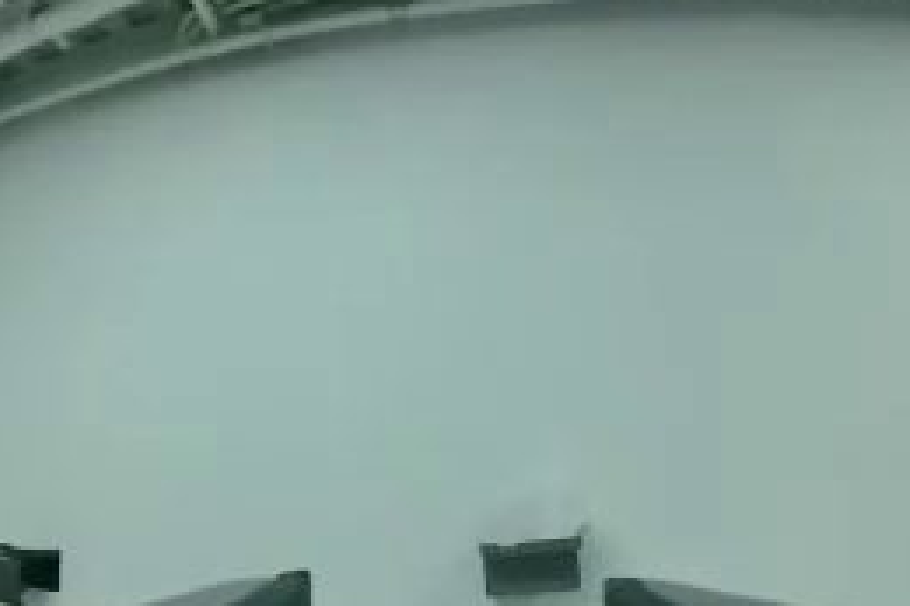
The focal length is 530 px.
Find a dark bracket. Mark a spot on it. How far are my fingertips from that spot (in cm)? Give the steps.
Where the fingertips would meet: at (411, 558), depth ≈ 10.7 cm
Dark bracket: at (533, 562), depth ≈ 96.4 cm
Forward = object depth - fingertip depth = 96.4 - 10.7 = 85.7 cm
Right of the fingertips ≈ 18.1 cm
Down from the fingertips ≈ 43.8 cm
Distance = sqrt(forward^2 + right^2 + down^2) = sqrt(85.7^2 + 18.1^2 + 43.8^2) = 97.9 cm
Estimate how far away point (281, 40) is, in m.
1.658
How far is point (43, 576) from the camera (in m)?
1.073
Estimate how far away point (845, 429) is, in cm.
98.0
